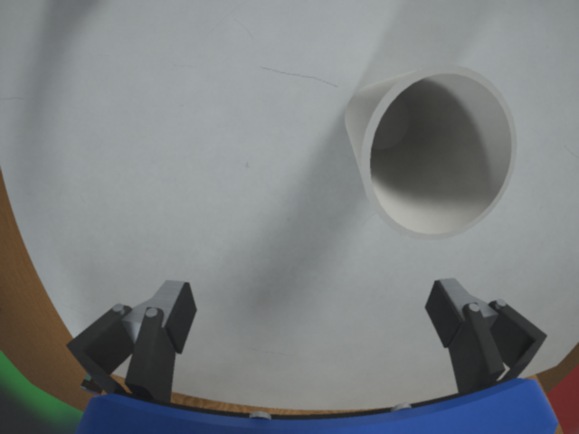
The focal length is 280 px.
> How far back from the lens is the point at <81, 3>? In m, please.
approximately 0.118 meters
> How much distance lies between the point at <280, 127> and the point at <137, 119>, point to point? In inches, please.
approximately 4.0 inches
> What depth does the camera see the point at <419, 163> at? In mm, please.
approximately 139 millimeters
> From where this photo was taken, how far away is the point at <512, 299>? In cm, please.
approximately 24.5 centimeters
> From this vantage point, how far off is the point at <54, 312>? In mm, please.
approximately 1387 millimeters
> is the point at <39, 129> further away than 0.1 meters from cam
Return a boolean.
true
